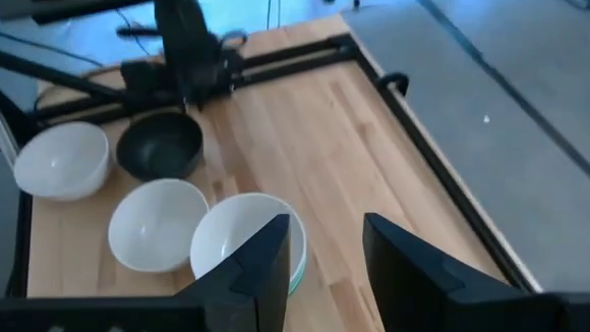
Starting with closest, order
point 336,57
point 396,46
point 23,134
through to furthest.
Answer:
point 23,134 → point 336,57 → point 396,46

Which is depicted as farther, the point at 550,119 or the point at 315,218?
the point at 550,119

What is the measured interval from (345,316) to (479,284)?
494mm

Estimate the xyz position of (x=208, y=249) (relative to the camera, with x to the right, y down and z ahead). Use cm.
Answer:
(-11.3, 10.8, 42.9)

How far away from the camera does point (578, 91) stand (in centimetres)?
196.9

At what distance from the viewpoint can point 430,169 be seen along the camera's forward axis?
65.0 centimetres

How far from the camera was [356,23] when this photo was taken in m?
2.336

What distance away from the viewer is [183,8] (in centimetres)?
46.6

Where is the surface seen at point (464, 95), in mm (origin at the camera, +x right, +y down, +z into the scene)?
(1007, -420, 1955)

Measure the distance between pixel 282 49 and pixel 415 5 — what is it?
2.065m

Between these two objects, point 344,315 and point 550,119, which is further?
point 550,119

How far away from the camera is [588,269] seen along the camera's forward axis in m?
1.408

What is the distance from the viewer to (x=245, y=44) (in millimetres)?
847

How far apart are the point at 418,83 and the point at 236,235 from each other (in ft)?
6.081

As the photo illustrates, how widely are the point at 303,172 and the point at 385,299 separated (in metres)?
0.561

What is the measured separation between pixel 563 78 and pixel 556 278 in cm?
131.6

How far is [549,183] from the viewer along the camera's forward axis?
64.35 inches

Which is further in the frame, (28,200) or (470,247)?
(28,200)

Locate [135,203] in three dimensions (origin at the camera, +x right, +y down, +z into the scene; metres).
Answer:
(-0.256, 0.060, 0.534)

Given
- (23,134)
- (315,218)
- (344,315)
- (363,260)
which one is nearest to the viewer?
(344,315)

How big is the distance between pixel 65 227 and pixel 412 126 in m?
0.687

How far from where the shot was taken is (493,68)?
6.807 feet

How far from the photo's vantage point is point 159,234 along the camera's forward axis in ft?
1.826
